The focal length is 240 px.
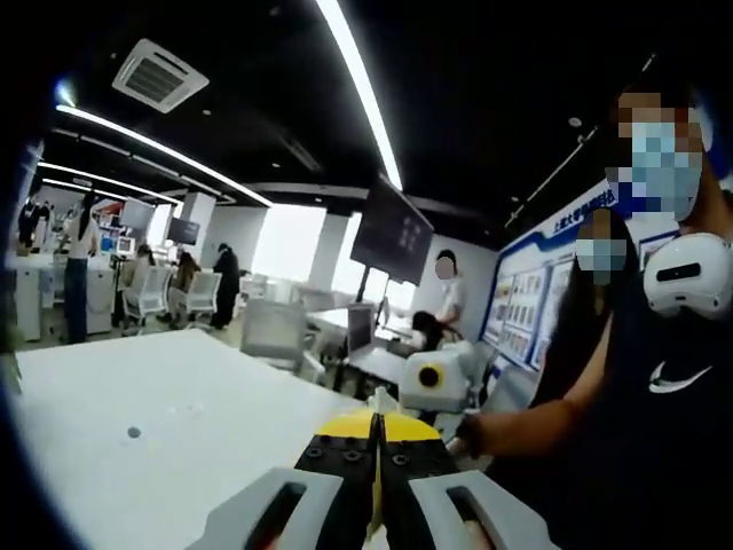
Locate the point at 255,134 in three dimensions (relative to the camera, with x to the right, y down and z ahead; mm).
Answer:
(-1729, -2315, 2481)

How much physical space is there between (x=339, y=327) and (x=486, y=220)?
2.929m

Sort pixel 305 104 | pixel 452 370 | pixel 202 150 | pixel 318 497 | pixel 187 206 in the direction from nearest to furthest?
pixel 318 497
pixel 452 370
pixel 305 104
pixel 202 150
pixel 187 206

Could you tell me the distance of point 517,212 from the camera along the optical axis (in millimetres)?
3058

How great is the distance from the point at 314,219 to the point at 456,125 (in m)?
3.985

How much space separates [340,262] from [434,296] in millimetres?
2069

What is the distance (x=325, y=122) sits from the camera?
2249 mm

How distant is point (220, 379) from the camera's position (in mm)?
685

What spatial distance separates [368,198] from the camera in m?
0.808

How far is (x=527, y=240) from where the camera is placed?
300.2cm

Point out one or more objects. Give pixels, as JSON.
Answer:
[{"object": "big window", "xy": [278, 244]}]

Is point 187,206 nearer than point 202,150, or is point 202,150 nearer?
point 202,150

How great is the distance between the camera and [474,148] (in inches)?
84.69

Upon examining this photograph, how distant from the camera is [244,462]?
0.389 meters

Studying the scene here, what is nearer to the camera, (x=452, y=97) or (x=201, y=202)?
(x=452, y=97)

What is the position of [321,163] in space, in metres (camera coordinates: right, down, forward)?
(-0.922, -2.168, 3.336)

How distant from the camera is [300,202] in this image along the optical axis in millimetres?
5058

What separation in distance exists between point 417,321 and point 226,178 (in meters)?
4.138
